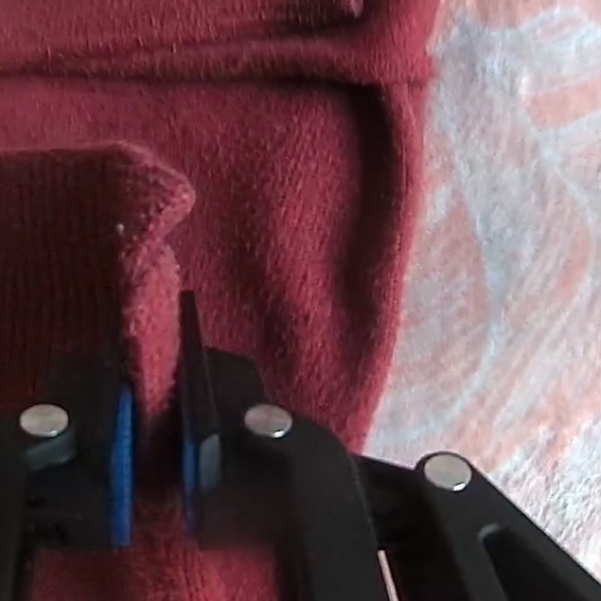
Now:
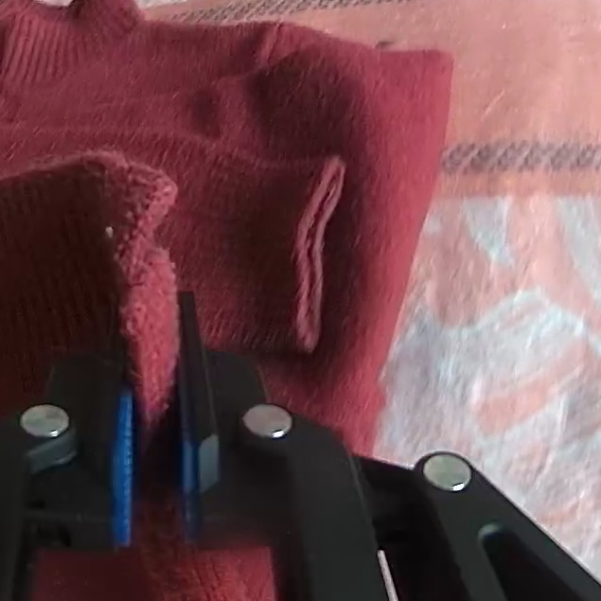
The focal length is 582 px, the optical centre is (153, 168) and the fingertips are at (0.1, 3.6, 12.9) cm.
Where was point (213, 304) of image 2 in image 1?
out of view
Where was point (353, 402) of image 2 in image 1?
[401, 51]
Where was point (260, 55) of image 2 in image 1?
out of view
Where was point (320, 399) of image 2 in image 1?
[366, 48]
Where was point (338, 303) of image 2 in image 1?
out of view
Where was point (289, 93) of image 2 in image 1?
out of view
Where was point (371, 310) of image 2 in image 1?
out of view
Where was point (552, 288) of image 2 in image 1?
[589, 8]
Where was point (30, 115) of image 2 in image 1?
out of view
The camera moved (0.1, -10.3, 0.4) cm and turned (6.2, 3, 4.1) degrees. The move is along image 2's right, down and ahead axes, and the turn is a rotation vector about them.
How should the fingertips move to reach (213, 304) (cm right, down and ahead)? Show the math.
In image 1: out of view, so can't triangulate
Depth: about 22.5 cm
Right of the camera: about 2.4 cm
Down from the camera: about 5.4 cm
From the fingertips = (right, down, depth) - fingertips = (2.4, 5.4, 22.5) - (0.1, 3.6, 12.9) = (2.3, 1.8, 9.6) cm
If I closed now, would that point be between the fingertips? no
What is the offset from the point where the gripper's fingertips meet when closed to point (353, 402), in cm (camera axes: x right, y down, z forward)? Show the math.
In image 1: (401, 51)
Lens distortion: too large to triangulate
Depth: about 17.9 cm
Right of the camera: about 6.8 cm
Down from the camera: about 8.0 cm
From the fingertips = (right, down, depth) - fingertips = (6.8, 8.0, 17.9) - (0.1, 3.6, 12.9) = (6.7, 4.4, 5.0) cm
If I closed now, would that point be between the fingertips? no
